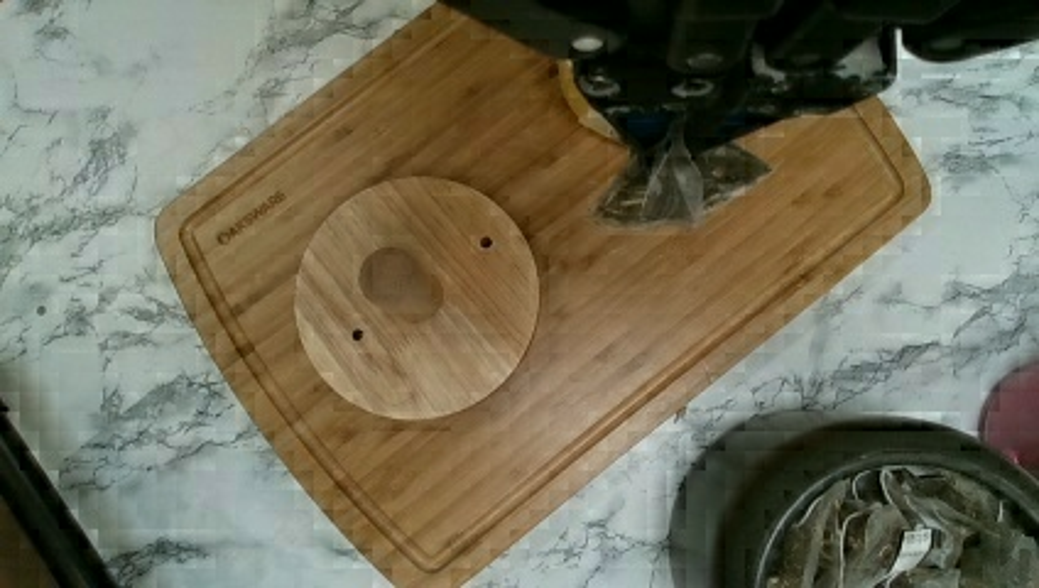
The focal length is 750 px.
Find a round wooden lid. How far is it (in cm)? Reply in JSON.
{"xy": [417, 297], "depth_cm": 38.2}
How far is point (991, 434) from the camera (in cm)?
44.3
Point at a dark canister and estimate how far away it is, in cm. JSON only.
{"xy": [736, 488], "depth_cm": 34.5}
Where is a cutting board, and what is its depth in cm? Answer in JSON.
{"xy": [305, 135], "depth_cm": 48.6}
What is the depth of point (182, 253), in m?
0.480
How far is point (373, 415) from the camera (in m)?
0.458
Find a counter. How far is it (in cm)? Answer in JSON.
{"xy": [99, 84], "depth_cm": 51.9}
